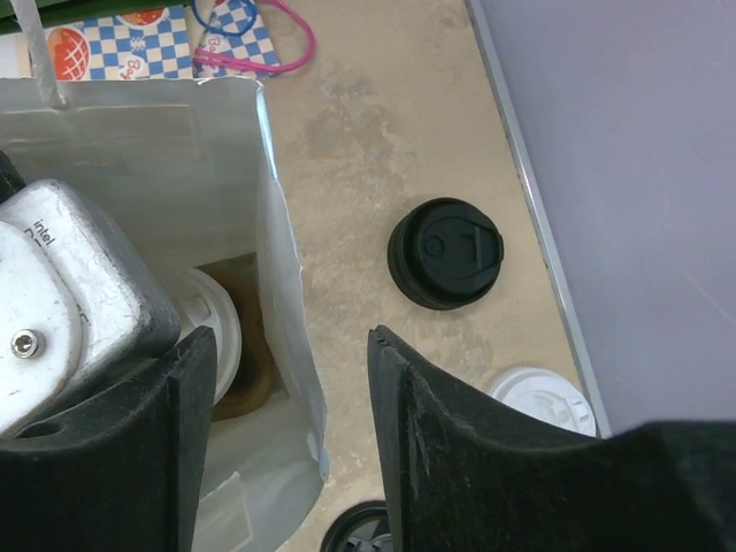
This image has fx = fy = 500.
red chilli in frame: NO
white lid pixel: (545,400)
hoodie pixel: No hoodie in view
